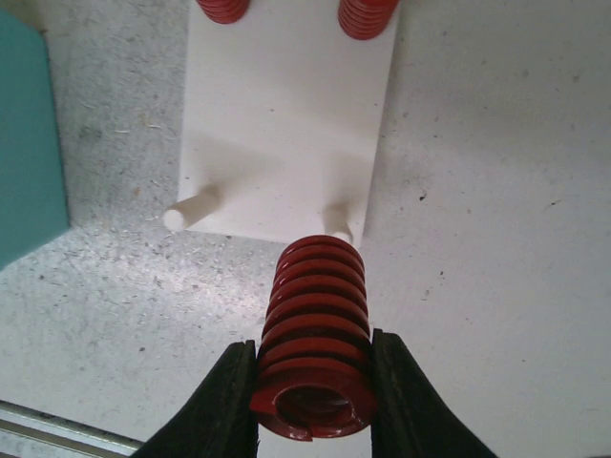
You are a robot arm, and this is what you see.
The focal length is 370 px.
The real width of the large spring at 312,307 is roughly 3 cm.
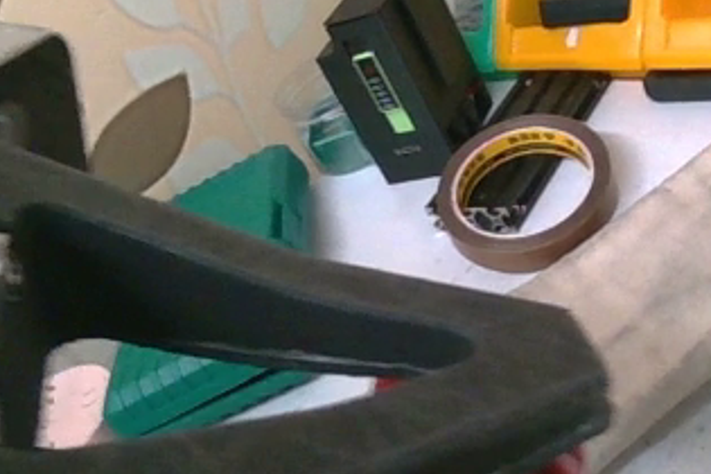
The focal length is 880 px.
The real width of the brown tape roll is roughly 10 cm.
